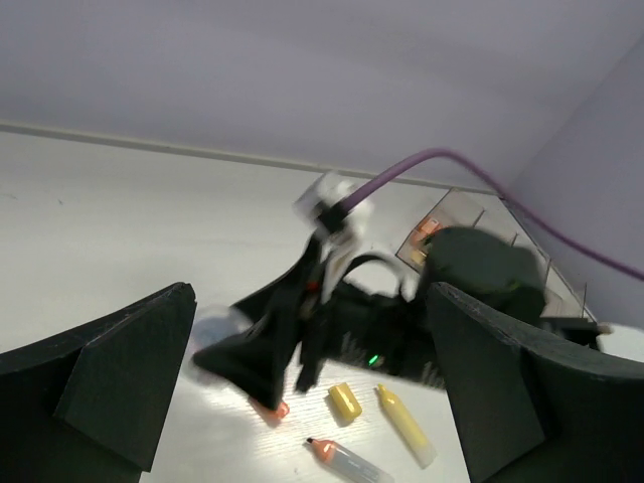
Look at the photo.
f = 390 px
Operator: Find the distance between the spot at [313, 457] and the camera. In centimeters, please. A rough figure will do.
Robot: 41 cm.
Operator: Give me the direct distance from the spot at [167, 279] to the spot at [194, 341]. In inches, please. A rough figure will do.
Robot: My estimate is 4 in.
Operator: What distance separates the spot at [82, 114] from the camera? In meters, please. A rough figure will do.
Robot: 0.62 m from the camera.
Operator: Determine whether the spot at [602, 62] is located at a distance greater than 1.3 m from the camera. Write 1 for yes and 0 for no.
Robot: 0
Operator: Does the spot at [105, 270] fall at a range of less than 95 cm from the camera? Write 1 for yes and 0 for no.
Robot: 1
